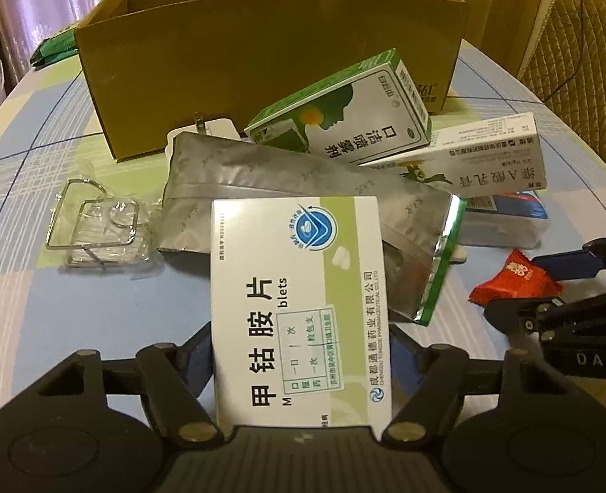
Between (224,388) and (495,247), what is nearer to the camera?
(224,388)

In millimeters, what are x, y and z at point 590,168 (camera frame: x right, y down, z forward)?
(340, -91, 313)

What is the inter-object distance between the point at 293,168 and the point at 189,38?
5.23 inches

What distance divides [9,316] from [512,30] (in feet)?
3.954

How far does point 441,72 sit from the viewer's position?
1.004 ft

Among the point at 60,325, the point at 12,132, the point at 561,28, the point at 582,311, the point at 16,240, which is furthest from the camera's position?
the point at 561,28

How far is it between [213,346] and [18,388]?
14.8cm

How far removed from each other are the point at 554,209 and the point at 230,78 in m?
0.302

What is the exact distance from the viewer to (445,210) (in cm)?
20.4

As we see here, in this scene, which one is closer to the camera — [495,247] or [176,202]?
[176,202]

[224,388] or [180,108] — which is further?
[180,108]

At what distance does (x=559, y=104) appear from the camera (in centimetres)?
69.9

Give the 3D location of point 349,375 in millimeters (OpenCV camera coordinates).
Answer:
(18, 49, 130)

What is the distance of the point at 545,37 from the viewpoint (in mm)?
668

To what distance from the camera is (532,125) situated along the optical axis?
159 mm

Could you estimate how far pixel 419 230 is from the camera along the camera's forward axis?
0.642 feet

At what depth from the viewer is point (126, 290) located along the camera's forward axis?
20.2 centimetres

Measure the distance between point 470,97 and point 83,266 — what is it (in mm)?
445

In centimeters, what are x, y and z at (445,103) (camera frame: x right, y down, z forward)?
(16.4, -16.5, 36.6)

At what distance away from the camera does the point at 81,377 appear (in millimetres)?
78

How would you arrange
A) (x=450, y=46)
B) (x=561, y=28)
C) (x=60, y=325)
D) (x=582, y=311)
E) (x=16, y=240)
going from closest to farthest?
(x=582, y=311)
(x=60, y=325)
(x=16, y=240)
(x=450, y=46)
(x=561, y=28)

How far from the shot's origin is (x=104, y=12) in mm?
236

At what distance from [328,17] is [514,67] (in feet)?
3.226
